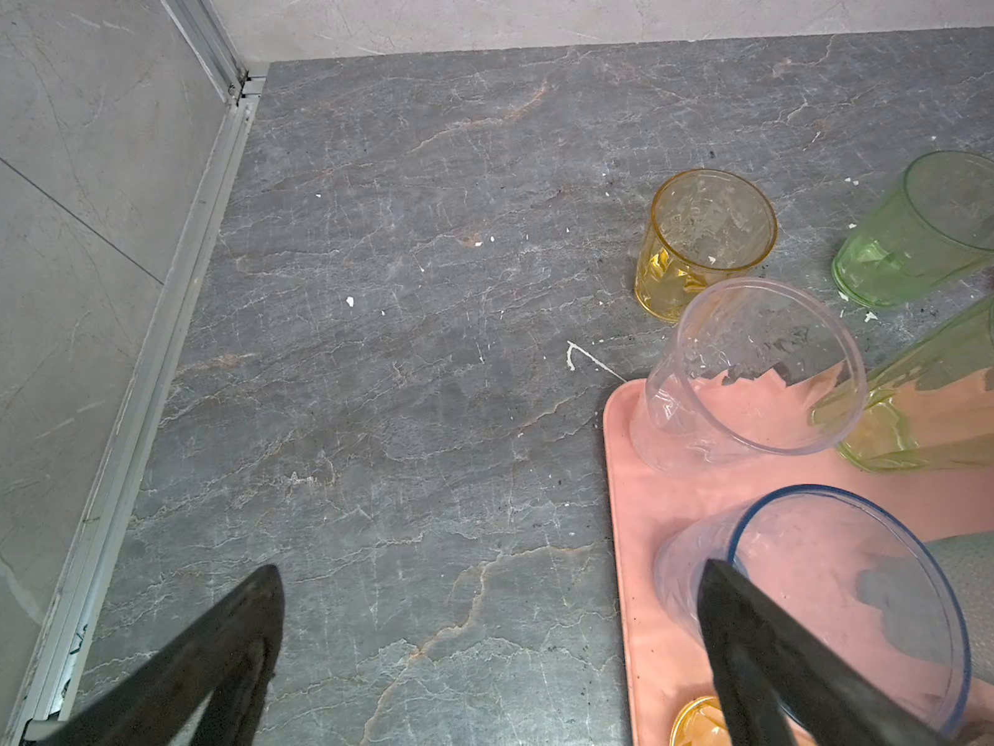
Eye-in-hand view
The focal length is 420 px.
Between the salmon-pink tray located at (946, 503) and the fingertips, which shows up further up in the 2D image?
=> the salmon-pink tray located at (946, 503)
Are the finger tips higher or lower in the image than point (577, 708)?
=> higher
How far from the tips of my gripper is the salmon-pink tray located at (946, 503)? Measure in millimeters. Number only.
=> 381
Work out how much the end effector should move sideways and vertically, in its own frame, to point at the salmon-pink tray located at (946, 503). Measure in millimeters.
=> right 323, then down 132
